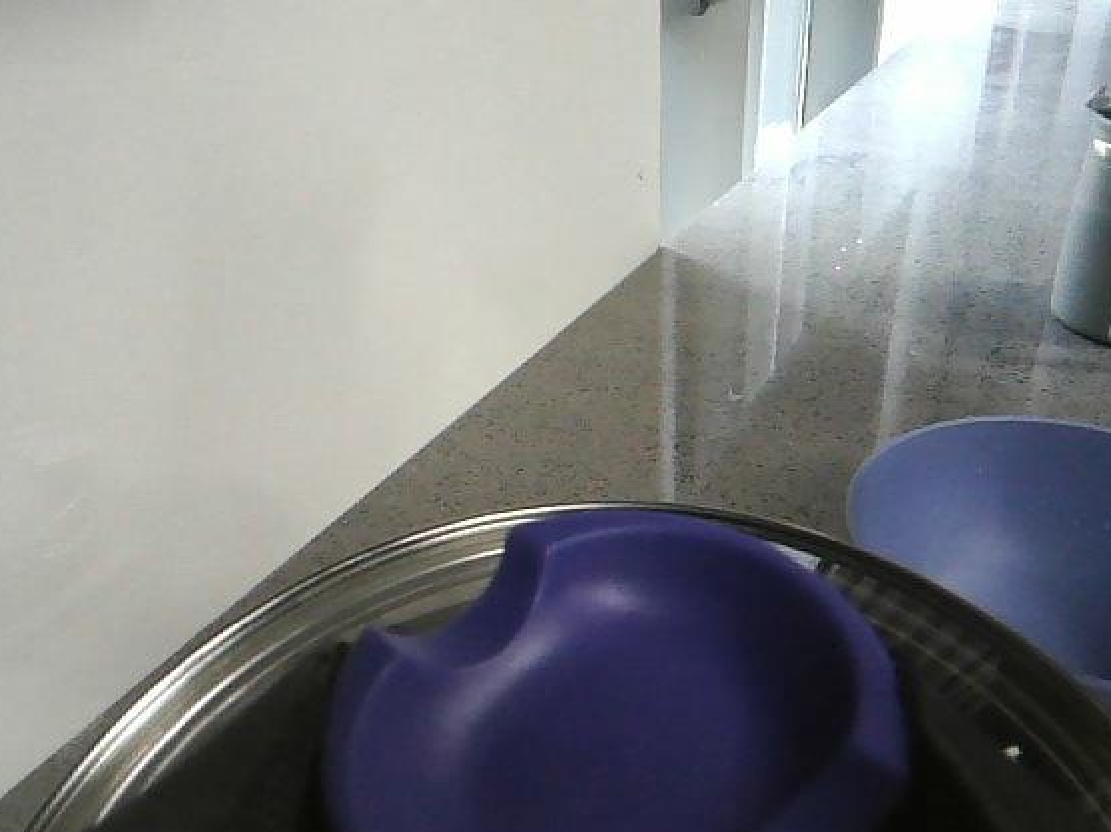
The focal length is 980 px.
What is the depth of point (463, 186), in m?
0.498
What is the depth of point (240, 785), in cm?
8.9
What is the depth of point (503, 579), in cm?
12.4
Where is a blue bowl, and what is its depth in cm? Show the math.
Pixel: (641, 757)
Edges: (328, 734), (902, 734)
Size in the image = 902 - 328 = 574 px
True size ≈ 5.7 cm
Distance = focal length * true size / size in the image = 980 * 5.7 / 574 = 9.7 cm
